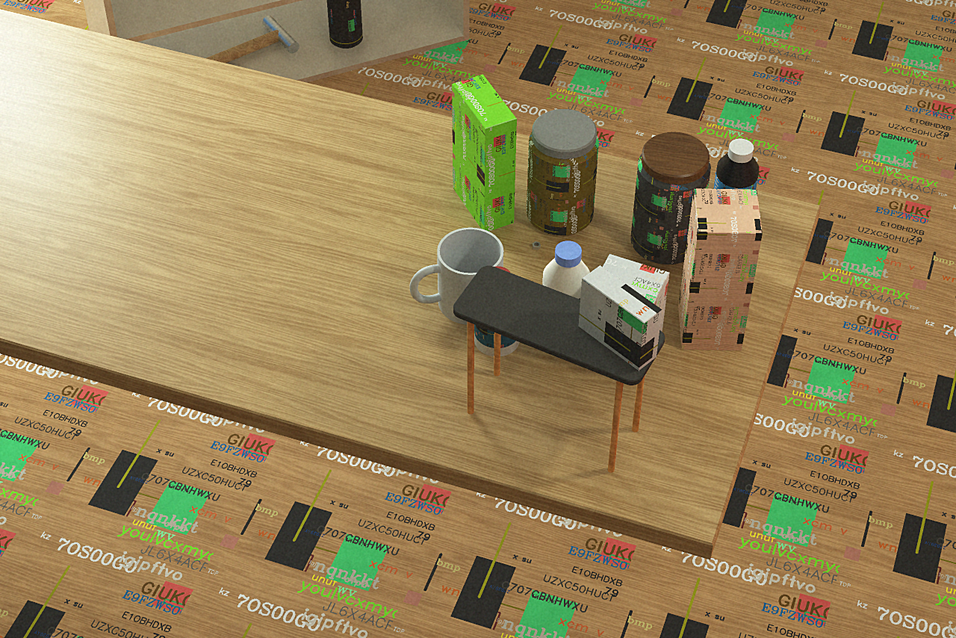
<question>What's the straight distance from the jar seen at (x=667, y=195) over to the mug seen at (x=455, y=260) in meters? A rough figure will do. Reply in plain English.</question>
<answer>Looks like 0.3m.</answer>
<question>Who's farther from the camera here, the jar seen at (x=667, y=195) or the surface at (x=809, y=257)? Reply in plain English.</question>
<answer>The surface at (x=809, y=257) sits farther back.</answer>
<question>I need to know: is the surface at (x=648, y=226) over 4m from the camera? Yes or no?</question>
<answer>no</answer>
<question>camera to the mug seen at (x=455, y=260) distance pls
Answer in meters. A rough figure will do. Reply in plain English.</question>
<answer>Its depth is about 2.1m.</answer>
<question>How far apart, point to point, are the surface at (x=809, y=257) and the box seen at (x=719, y=268) in meters? A rough figure will do. Reply in plain English.</question>
<answer>~1.4m</answer>
